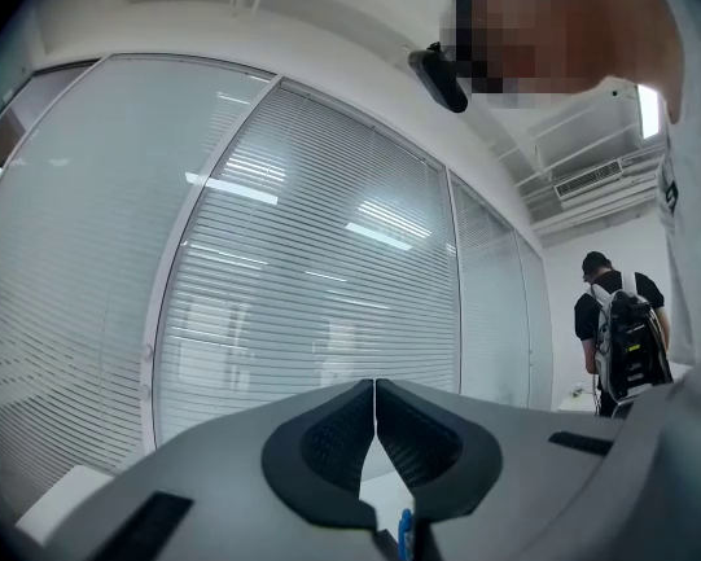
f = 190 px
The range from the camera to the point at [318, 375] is 53.1 centimetres.
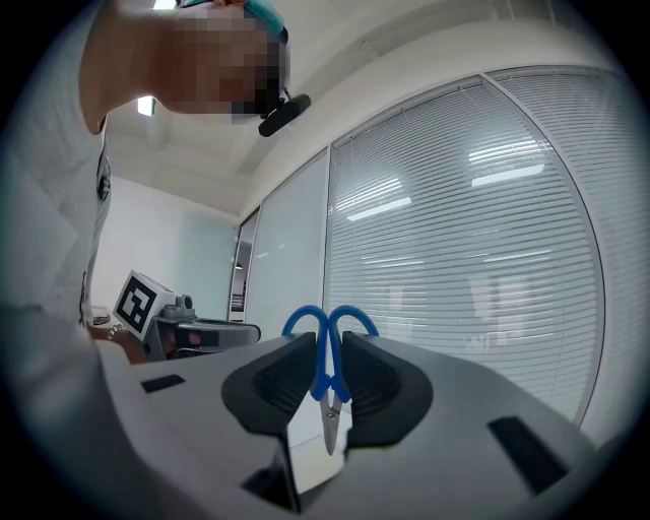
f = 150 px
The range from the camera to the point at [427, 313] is 43.1 centimetres.
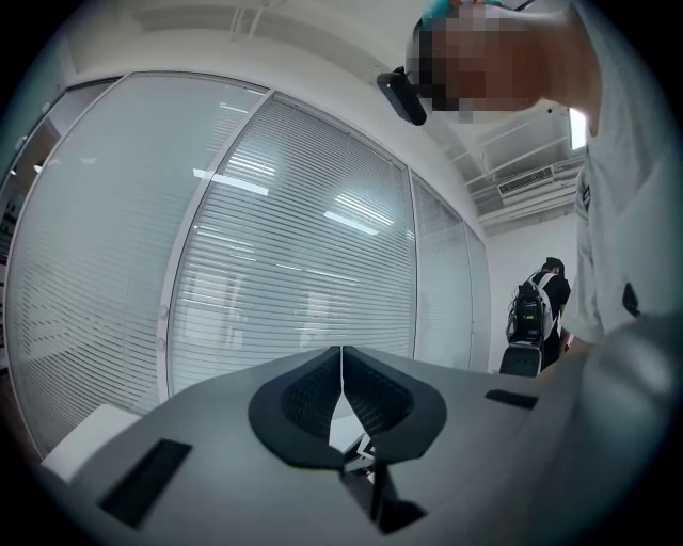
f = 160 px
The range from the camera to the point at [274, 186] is 56.9 centimetres.
